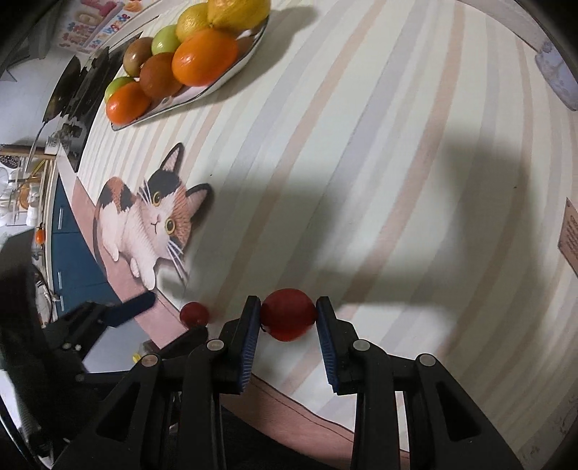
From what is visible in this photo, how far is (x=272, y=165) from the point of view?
158 millimetres

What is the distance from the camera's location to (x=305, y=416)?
158 millimetres

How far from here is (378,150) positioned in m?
0.131

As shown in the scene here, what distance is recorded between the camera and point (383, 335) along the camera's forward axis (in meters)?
0.135

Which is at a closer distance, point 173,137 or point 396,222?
point 396,222

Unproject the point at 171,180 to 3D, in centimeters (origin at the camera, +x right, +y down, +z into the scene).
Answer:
(-11.7, -6.6, 19.8)

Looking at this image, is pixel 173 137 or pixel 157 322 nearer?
pixel 173 137

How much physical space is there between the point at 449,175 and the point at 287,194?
0.379ft

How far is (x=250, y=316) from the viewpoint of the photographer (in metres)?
0.101

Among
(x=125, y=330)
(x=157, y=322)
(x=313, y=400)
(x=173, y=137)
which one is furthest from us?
(x=125, y=330)

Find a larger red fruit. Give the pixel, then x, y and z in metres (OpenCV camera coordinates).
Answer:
[288, 313], at (0.001, 0.037, 0.118)

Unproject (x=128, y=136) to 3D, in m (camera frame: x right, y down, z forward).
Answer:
(-0.235, -0.161, 0.238)

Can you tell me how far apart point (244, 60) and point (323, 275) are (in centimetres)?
18.8

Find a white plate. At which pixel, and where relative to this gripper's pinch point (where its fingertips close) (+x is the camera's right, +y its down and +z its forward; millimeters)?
(231, 74), offset (-50, -187, 20)

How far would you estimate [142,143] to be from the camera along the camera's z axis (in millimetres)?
221

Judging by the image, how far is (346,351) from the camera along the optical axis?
78 mm

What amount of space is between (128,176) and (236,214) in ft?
0.640

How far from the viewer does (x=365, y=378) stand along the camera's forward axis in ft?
0.200

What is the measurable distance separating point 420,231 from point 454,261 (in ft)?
0.107
